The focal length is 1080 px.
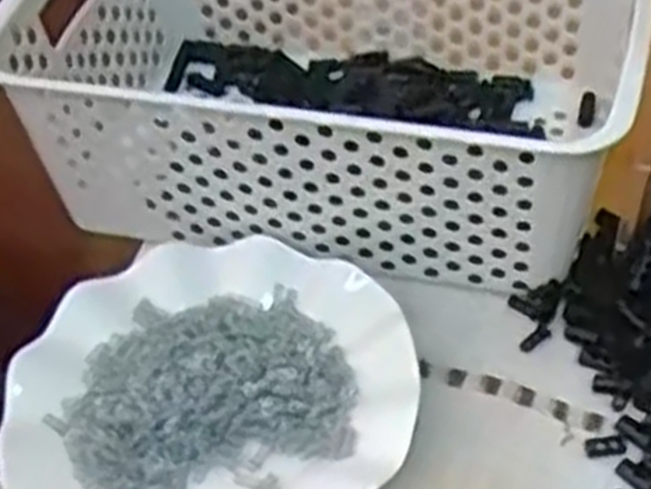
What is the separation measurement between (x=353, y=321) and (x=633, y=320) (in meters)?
0.133

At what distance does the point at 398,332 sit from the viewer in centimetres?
50.9

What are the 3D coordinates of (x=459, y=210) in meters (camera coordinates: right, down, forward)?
(0.063, -0.016, 0.508)

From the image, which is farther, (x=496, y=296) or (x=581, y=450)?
(x=496, y=296)

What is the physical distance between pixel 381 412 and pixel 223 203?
0.141m

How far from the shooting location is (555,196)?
48.9 cm

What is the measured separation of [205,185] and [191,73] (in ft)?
0.541

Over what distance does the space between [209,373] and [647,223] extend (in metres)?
0.218

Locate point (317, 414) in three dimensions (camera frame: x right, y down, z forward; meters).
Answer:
(-0.004, 0.077, 0.492)

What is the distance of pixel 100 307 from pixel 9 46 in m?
0.133

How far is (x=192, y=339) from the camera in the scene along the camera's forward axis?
20.45 inches

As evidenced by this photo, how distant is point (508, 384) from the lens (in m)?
0.511

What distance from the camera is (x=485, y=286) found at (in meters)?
0.541

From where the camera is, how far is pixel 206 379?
0.495 metres

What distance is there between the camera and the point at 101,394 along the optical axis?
1.643 ft

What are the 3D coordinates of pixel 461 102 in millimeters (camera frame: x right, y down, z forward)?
(80, -82, 643)

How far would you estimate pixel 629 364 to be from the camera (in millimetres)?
493

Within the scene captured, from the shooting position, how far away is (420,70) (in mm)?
670

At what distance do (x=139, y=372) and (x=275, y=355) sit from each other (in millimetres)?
62
